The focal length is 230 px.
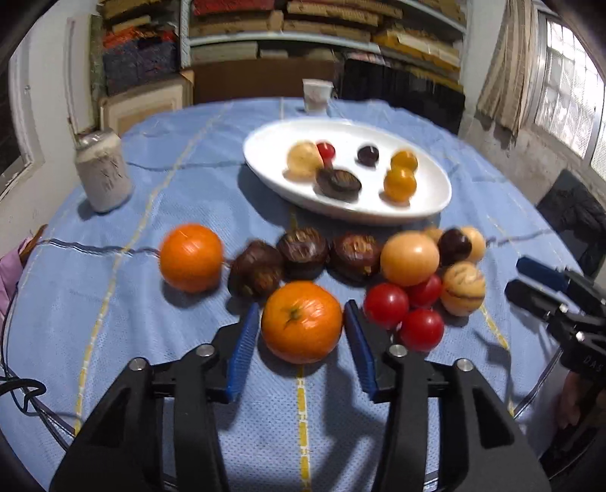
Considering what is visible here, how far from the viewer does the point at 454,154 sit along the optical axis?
0.405 m

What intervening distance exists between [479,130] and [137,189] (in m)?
1.950

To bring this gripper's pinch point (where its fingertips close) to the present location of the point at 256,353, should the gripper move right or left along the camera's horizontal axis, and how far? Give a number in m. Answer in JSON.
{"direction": "left", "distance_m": 0.026}

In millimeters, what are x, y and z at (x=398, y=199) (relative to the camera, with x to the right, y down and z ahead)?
(106, -54, 231)

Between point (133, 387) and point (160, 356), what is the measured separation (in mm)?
71

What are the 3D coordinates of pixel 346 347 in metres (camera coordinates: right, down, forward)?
(0.029, 0.061, 0.135)

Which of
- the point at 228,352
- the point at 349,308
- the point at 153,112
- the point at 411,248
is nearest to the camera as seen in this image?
the point at 228,352

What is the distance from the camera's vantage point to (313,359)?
10.8 centimetres

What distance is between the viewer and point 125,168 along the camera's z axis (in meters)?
0.208

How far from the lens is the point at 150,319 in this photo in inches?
5.08

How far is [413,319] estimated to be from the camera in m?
0.125

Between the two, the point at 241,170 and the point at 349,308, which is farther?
the point at 241,170

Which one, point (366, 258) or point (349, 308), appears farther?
point (366, 258)

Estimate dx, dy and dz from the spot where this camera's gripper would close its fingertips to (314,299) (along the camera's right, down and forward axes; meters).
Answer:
(0.007, -0.010, -0.018)

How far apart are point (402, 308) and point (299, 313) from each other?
0.068m

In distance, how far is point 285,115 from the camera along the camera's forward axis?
480 millimetres

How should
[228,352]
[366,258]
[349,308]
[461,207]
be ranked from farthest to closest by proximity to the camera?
[461,207] > [366,258] > [349,308] > [228,352]

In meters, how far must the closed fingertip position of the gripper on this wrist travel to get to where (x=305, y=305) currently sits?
0.022

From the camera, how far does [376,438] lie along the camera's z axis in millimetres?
92

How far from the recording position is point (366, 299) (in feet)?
0.455

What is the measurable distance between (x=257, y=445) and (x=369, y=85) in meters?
1.520

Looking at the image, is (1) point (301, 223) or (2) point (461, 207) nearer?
(1) point (301, 223)

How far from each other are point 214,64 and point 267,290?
4.650 ft

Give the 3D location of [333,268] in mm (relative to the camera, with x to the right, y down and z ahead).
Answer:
(26, 14, 174)

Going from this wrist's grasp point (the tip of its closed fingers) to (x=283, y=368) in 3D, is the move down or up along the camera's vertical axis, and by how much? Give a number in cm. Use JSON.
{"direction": "down", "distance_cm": 3.4}

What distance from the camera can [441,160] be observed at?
0.368 m

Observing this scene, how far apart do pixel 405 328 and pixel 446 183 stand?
8.04 inches
